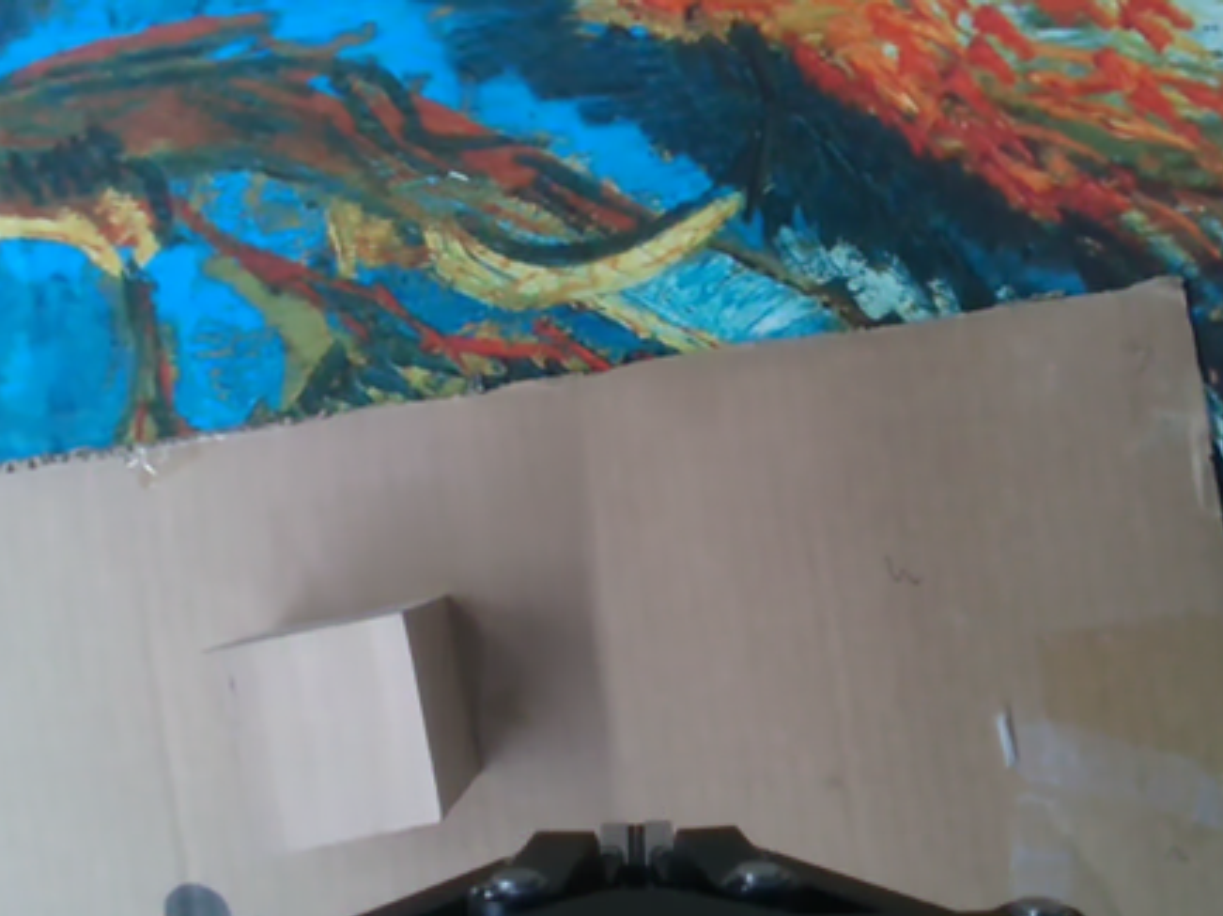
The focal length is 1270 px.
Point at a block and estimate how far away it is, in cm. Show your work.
Location: (350, 725)
Edge pixels: (244, 754), (465, 705)
Apparent span = √((465 − 244)² + (754 − 705)²) = 226 px
Physical span ≈ 6.7 cm
Distance from the camera = focal length × physical span / apparent span = 1270 × 6.7 / 226 = 37.7 cm
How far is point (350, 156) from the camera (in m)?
0.424
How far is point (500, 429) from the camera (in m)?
0.420
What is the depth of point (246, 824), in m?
0.423
